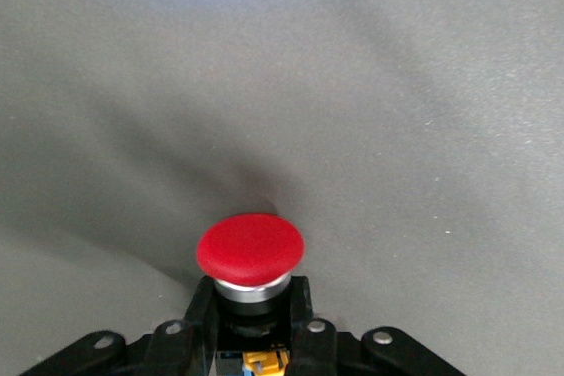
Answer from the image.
What's the grasp width for the red button in cm? Use a full sentence.
Answer:
The red button is approximately 3.8 cm in width.
please estimate depth for the red button
(Unit: cm) Use a full sentence.
Answer:
From where the picture was taken, the red button is about 13.6 cm away.
